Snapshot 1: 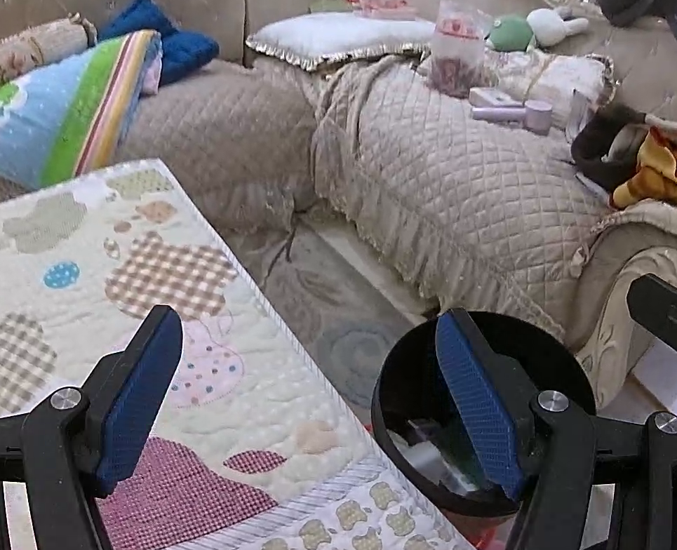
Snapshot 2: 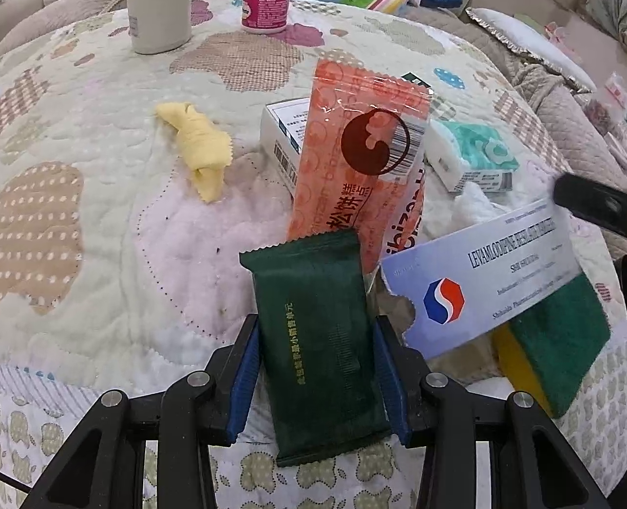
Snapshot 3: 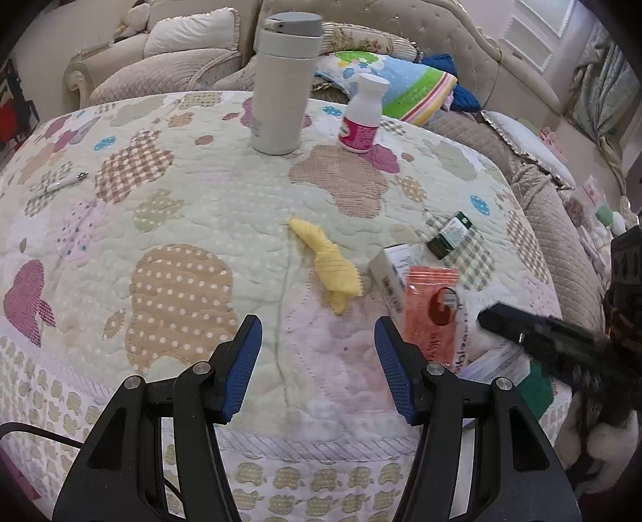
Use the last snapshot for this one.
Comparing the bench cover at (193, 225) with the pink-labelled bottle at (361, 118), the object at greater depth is the pink-labelled bottle.
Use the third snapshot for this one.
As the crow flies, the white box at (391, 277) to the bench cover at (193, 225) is 179 millimetres.
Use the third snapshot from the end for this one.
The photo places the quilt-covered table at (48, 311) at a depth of 342 millimetres.
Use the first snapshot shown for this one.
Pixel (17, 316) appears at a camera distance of 331 millimetres.
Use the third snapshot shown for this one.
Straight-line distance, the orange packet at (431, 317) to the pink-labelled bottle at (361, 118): 245 millimetres.
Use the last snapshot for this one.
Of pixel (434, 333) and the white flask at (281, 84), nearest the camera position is pixel (434, 333).
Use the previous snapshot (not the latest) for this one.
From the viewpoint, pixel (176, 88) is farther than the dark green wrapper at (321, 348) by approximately 81 millimetres.
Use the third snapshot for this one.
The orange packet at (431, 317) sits 152 millimetres from the camera.
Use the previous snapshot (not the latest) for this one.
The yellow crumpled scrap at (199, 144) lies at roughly 145 millimetres from the camera.
